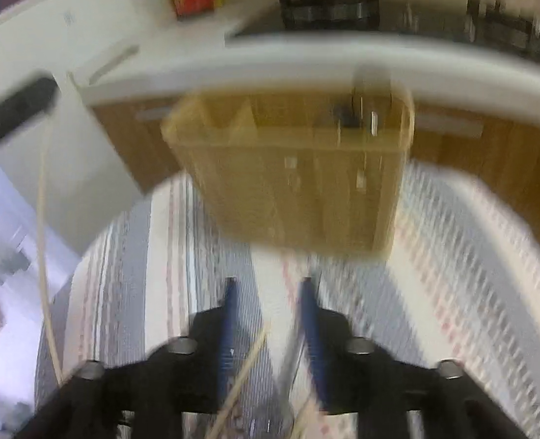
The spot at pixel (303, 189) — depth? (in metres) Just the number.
0.222

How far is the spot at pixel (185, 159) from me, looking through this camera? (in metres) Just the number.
0.237

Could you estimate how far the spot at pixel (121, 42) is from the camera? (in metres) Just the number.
0.600

